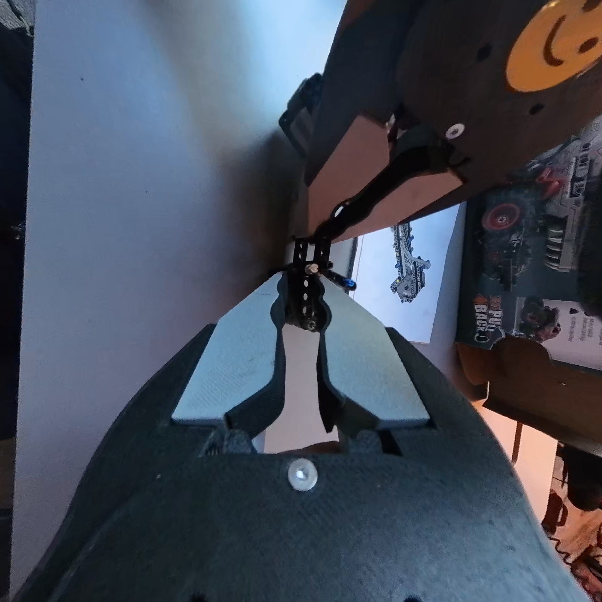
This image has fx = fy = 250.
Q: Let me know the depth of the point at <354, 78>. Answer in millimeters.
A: Looks like 82 mm.
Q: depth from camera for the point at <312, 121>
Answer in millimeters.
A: I'd estimate 149 mm.
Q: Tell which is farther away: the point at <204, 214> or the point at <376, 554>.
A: The point at <204, 214> is the farther one.
